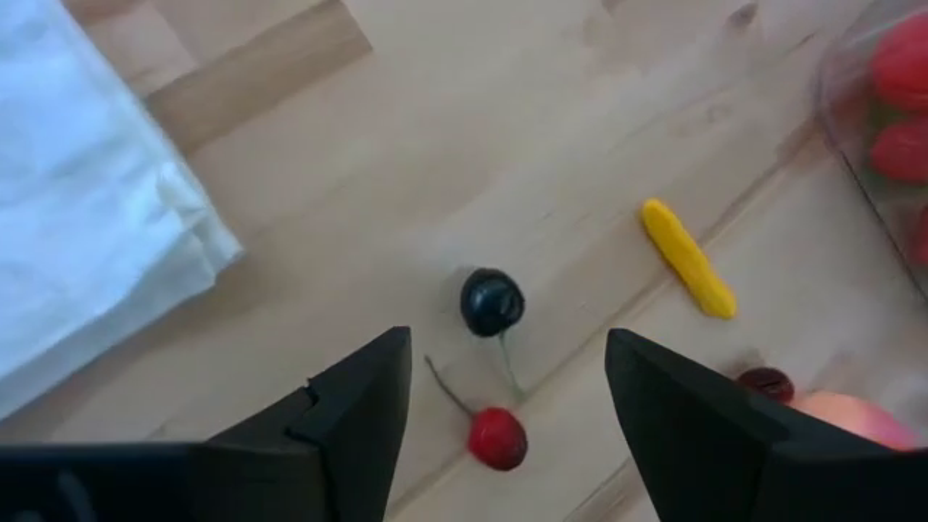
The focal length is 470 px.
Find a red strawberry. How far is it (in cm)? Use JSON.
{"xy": [901, 147], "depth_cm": 22.7}
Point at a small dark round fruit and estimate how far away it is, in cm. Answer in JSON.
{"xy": [490, 295], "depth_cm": 16.5}
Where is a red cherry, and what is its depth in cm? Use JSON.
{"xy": [498, 441], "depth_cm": 16.7}
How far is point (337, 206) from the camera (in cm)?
16.6
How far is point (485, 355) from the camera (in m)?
0.183
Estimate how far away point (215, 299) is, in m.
0.156
